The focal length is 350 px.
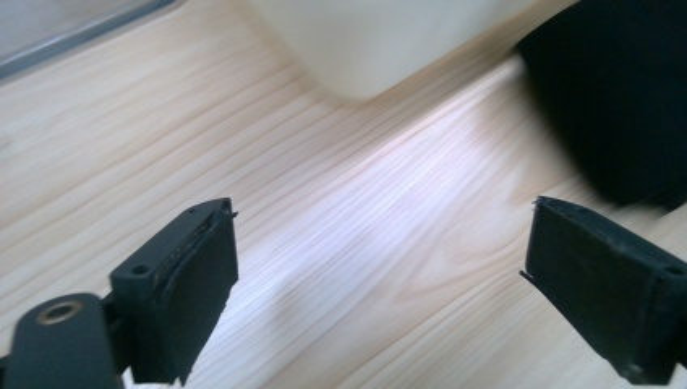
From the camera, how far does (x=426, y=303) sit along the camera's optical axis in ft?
0.479

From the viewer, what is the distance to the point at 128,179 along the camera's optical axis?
0.545 feet

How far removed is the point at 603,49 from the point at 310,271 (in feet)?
0.540

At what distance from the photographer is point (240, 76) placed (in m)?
0.190

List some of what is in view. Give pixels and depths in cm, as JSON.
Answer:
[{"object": "cloth", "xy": [614, 98], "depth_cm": 15.7}]

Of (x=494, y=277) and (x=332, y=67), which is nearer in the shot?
(x=494, y=277)

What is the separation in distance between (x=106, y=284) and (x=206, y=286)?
0.098 meters

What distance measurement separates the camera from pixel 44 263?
0.151m

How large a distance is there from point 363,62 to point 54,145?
0.157 m

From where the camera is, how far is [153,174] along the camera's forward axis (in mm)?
167

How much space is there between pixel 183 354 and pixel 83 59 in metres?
0.199

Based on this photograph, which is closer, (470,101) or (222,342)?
(222,342)

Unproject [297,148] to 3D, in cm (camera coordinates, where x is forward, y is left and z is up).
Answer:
(17.4, 2.3, 2.3)

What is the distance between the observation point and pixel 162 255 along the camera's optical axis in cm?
6.8

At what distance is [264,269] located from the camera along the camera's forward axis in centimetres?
15.1

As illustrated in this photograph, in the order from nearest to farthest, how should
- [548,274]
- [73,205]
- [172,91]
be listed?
1. [548,274]
2. [73,205]
3. [172,91]

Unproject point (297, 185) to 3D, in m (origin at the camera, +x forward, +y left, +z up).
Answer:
(0.166, 0.022, 0.004)

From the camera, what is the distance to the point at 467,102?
0.186 metres
